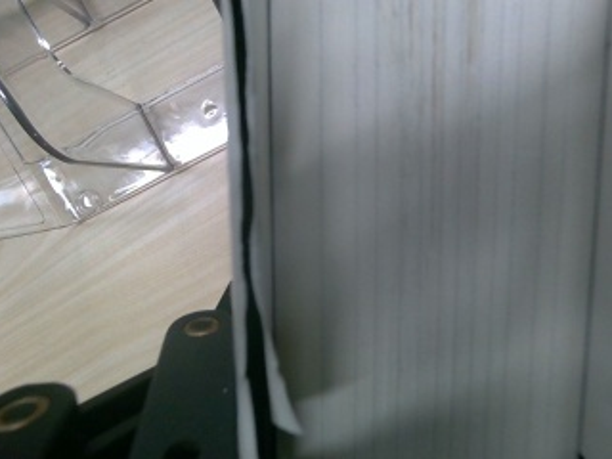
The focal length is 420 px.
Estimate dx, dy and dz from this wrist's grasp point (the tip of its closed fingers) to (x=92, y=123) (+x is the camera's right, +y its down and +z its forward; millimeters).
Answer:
(-151, -74, 157)

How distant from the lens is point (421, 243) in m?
0.059

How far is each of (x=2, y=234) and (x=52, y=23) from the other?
0.444 ft

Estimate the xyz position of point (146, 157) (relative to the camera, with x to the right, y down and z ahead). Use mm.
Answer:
(-101, -46, 272)

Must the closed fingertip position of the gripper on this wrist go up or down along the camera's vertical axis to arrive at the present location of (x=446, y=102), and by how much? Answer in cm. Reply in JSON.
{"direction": "up", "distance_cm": 2.5}

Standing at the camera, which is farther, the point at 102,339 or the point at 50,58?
the point at 102,339

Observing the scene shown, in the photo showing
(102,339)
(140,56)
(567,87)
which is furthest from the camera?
(102,339)

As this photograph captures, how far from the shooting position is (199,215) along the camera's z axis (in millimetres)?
276

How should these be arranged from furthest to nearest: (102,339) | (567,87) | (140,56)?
(102,339)
(140,56)
(567,87)

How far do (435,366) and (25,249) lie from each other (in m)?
0.297

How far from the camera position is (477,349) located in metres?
0.060

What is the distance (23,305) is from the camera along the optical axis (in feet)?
0.936

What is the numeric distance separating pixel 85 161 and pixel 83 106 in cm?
3.4

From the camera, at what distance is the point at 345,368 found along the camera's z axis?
6.2 centimetres

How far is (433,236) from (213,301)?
0.796ft

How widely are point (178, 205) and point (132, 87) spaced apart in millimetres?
79

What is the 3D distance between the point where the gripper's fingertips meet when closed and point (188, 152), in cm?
19.2

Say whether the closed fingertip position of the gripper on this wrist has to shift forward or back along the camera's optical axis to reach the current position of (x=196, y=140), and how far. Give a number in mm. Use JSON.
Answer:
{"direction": "forward", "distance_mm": 157}

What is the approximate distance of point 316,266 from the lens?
0.061 m

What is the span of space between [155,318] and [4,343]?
102 millimetres

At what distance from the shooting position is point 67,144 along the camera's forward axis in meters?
0.272

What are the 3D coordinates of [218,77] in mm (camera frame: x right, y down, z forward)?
(-54, -95, 264)

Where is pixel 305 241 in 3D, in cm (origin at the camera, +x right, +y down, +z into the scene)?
(0.0, 0.2, 6.1)

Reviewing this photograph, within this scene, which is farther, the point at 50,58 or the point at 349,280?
the point at 50,58

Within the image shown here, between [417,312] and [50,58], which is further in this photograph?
[50,58]

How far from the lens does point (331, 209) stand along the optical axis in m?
0.060

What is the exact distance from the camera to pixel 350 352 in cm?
6.2
